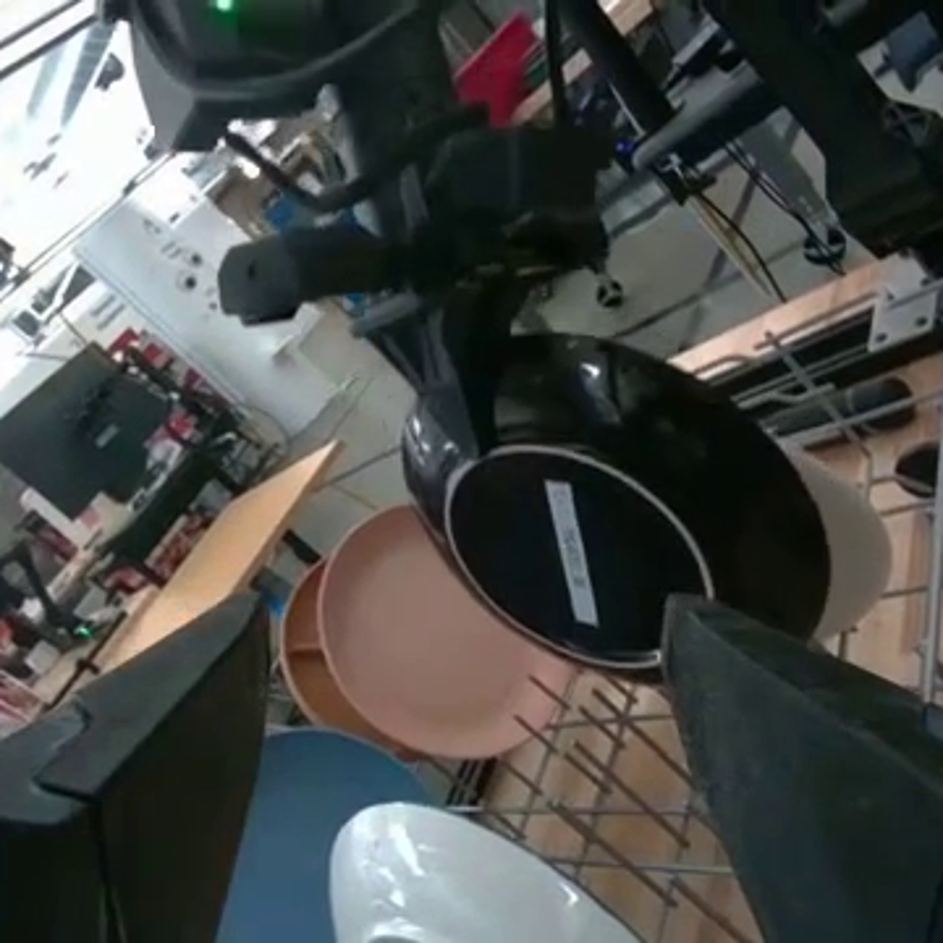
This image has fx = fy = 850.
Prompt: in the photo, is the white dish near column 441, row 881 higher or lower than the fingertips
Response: lower

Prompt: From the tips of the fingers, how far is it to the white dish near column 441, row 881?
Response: 21.6 cm

